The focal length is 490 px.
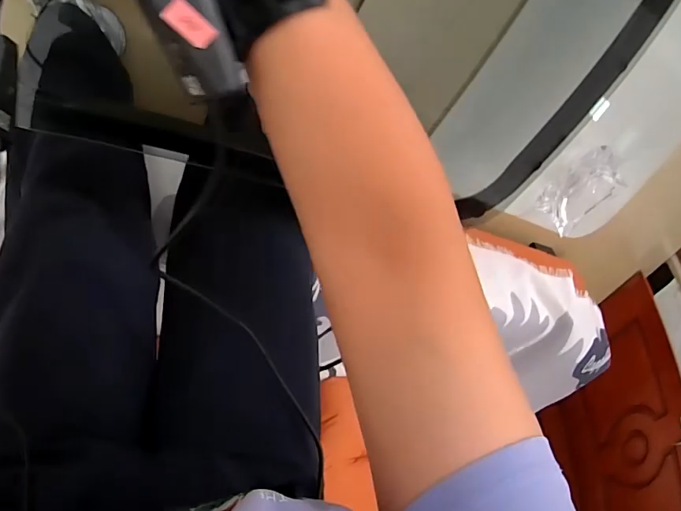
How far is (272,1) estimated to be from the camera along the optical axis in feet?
0.668

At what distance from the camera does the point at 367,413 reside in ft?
0.742

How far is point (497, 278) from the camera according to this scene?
4.318ft

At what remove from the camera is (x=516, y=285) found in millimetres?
1340

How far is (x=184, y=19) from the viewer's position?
0.638 feet

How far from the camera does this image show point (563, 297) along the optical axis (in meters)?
1.448

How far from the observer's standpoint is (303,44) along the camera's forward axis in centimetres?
21.3
